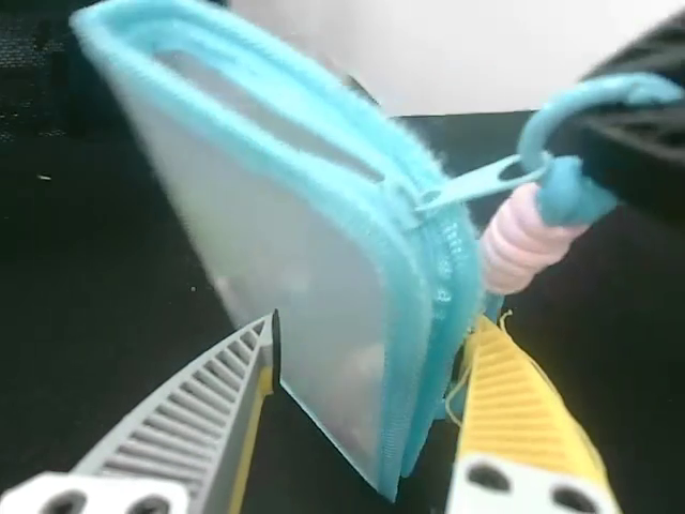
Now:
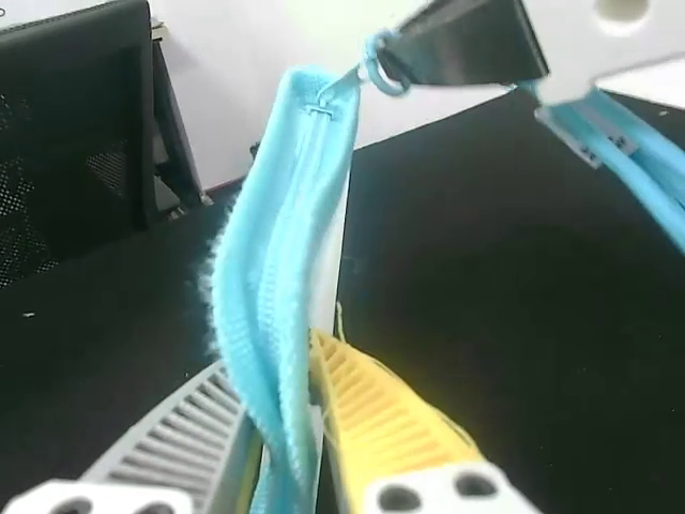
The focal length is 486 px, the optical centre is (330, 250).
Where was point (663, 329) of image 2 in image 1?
[658, 399]
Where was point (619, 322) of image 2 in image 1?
[618, 381]
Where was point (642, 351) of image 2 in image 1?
[634, 415]
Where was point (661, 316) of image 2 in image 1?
[660, 386]
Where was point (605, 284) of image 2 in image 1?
[613, 339]
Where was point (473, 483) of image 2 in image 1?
on the gripper
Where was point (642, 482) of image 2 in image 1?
out of view
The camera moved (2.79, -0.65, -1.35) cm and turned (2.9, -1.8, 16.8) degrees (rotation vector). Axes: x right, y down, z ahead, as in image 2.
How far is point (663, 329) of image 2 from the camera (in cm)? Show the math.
In image 1: (658, 399)
Lens distortion: small
Without the rotation = (658, 399) rotated by (-2.9, 1.8, -16.8) degrees = (719, 322)
Disparity in x = 719 - 663 = 56 px
Pixels from centre = 719 - 330 = 389 px
Depth = (focal length * move right - pixels from centre * move ahead) / disparity = (486 * 2.79 - 389 * (-1.35)) / 56 = (1355.94 - (-525.15)) / 56 = 1881.09 / 56 = 33.6 cm
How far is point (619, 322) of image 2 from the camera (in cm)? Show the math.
In image 1: (618, 381)
Lens distortion: small
Without the rotation = (618, 381) rotated by (-2.9, 1.8, -16.8) degrees = (672, 316)
Disparity in x = 672 - 619 = 53 px
Pixels from centre = 672 - 330 = 342 px
Depth = (focal length * move right - pixels from centre * move ahead) / disparity = (486 * 2.79 - 342 * (-1.35)) / 53 = (1355.94 - (-461.7)) / 53 = 1817.64 / 53 = 34.3 cm
